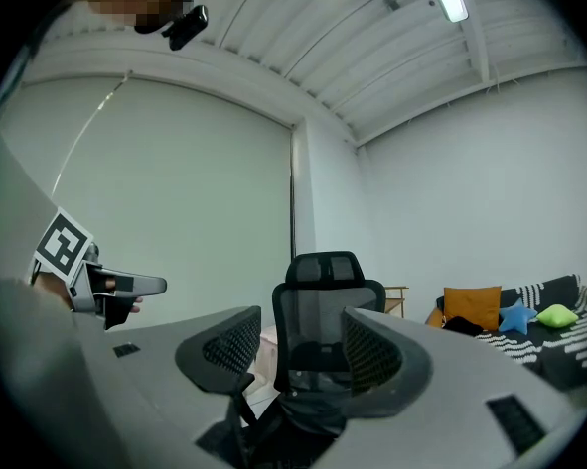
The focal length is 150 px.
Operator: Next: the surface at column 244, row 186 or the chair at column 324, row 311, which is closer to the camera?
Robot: the chair at column 324, row 311
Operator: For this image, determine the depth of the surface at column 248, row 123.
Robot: 123.1 centimeters
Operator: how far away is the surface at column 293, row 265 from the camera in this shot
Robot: 74.5 centimeters
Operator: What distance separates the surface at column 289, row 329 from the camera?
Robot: 68.1 centimeters
